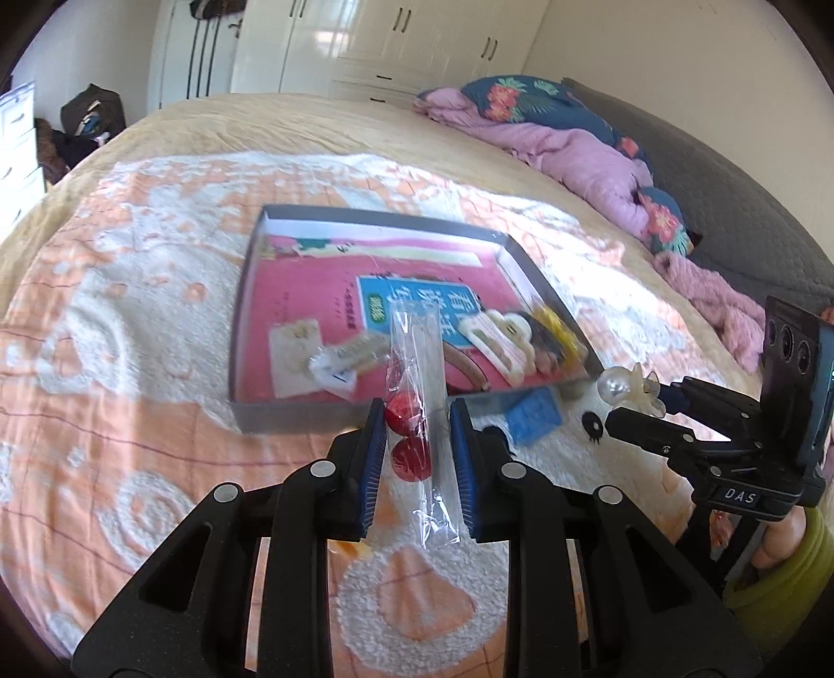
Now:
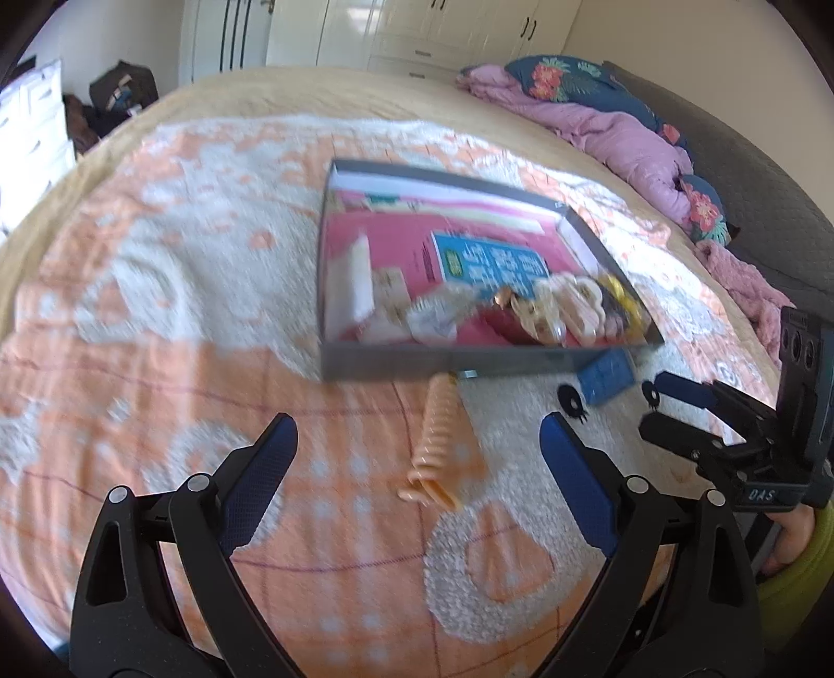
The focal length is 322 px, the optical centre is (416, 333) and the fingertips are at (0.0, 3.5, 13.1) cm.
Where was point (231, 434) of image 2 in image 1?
[164, 483]
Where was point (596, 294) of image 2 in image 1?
[523, 330]
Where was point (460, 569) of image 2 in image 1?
[372, 609]
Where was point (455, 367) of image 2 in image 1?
[363, 418]
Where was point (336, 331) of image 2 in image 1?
[247, 389]
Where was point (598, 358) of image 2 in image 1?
[523, 398]
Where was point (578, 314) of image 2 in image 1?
[504, 352]
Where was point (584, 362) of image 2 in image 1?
[511, 401]
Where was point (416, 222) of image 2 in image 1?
[344, 265]
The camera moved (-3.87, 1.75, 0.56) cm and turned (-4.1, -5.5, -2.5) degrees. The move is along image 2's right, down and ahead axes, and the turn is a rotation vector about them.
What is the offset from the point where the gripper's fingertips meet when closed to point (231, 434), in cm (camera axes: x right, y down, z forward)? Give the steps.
In image 1: (164, 483)
Lens distortion: too large to triangulate
Depth by eye ≈ 13.7 cm
Right of the camera ≈ -9.4 cm
Down from the camera ≈ 5.1 cm
Offset = (right, down, depth) − fingertips = (-9.4, 5.1, 13.7) − (0.0, 3.5, 13.1) = (-9.4, 1.6, 0.6) cm
Would the fingertips close on that exact spot? no
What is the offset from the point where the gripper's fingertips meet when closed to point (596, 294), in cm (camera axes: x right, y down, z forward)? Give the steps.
In image 1: (523, 330)
Lens distortion: too large to triangulate
Depth by eye ≈ 24.7 cm
Right of the camera ≈ 15.6 cm
Down from the camera ≈ -3.4 cm
Offset = (right, down, depth) − fingertips = (15.6, -3.4, 24.7) − (0.0, 3.5, 13.1) = (15.6, -6.9, 11.6) cm
Would the fingertips close on that exact spot? no
